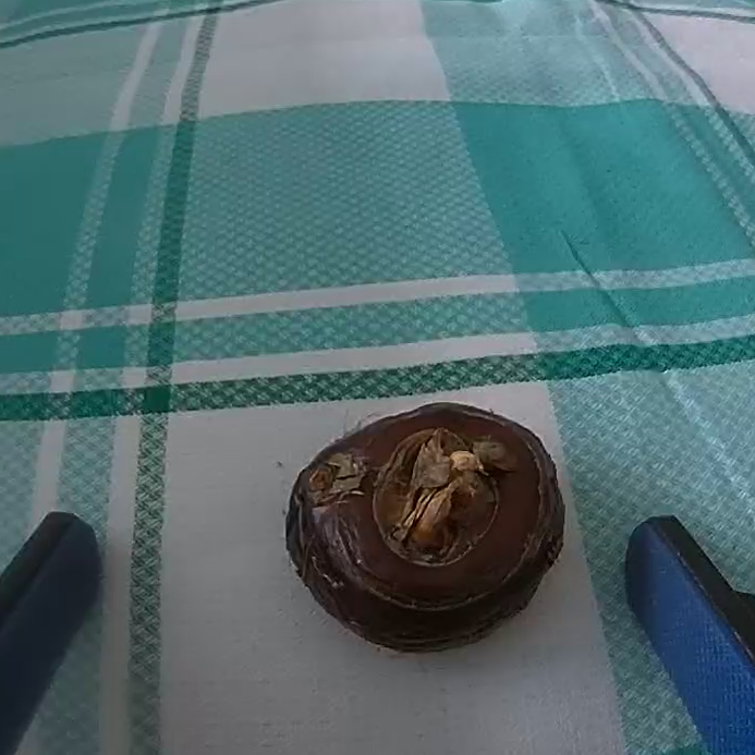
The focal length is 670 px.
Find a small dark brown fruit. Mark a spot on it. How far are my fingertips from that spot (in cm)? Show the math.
Where the fingertips would meet: at (353, 511), depth ≈ 13.1 cm
Small dark brown fruit: at (426, 527), depth ≈ 9.3 cm
Forward = object depth - fingertip depth = 9.3 - 13.1 = -3.8 cm
Right of the fingertips ≈ 1.1 cm
Down from the fingertips ≈ -0.7 cm
Total distance = √(forward² + right² + down²) = √((-3.8)² + 1.1² + (-0.7)²) = 4.0 cm
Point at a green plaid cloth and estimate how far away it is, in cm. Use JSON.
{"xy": [208, 187], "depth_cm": 17.0}
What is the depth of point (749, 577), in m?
0.104
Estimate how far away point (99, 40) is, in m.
0.226
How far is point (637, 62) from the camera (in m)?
0.209
